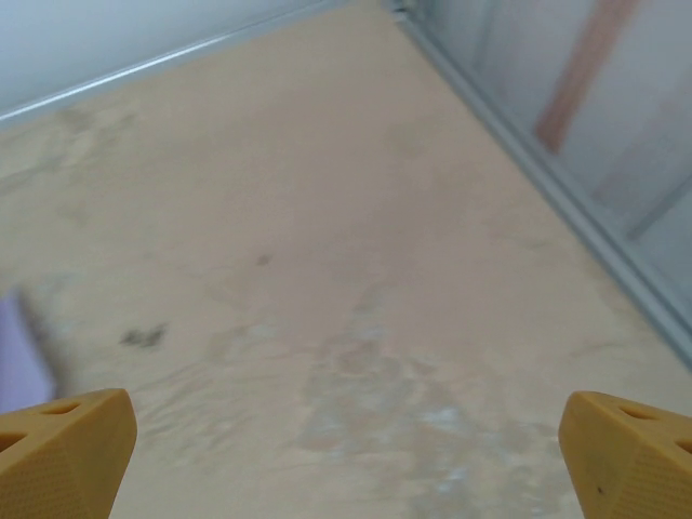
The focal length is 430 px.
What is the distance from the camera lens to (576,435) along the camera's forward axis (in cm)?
8.8

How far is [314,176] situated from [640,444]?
0.313 metres

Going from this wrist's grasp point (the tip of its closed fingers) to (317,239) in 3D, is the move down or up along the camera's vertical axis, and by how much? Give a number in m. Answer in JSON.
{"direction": "up", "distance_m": 0.047}

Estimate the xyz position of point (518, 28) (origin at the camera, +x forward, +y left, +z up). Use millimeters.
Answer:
(371, -154, 200)

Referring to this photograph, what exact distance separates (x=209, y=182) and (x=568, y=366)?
30.6 centimetres

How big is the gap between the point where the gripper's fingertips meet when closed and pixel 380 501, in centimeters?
19.2

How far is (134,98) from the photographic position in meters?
0.414

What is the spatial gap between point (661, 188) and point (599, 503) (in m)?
0.303

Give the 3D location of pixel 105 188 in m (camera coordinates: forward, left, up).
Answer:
(0.366, 0.206, 0.059)

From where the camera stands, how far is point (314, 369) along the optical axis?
0.939ft

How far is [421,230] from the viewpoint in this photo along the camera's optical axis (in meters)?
0.328

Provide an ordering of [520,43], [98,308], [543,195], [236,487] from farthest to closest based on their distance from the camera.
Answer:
[520,43] → [543,195] → [98,308] → [236,487]

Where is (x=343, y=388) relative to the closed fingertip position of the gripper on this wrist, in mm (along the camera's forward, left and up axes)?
(185, 1, -53)

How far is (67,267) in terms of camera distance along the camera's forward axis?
33.3cm

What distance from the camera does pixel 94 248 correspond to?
1.115 ft

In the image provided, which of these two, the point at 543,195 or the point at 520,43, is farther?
the point at 520,43

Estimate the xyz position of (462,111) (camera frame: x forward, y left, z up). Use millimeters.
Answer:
(379, -106, 130)

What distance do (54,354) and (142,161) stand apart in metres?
0.174

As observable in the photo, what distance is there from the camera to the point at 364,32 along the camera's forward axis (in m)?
0.435

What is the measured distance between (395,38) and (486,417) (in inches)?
14.28

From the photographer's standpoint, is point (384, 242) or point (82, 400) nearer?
point (82, 400)

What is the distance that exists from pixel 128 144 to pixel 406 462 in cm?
35.2

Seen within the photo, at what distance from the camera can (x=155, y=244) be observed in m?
0.337

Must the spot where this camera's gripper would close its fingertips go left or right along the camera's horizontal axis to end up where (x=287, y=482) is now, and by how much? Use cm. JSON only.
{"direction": "left", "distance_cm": 3.5}

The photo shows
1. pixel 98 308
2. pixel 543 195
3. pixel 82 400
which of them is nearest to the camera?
pixel 82 400

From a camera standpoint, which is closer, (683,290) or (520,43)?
(683,290)

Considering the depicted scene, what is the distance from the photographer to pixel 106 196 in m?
0.362
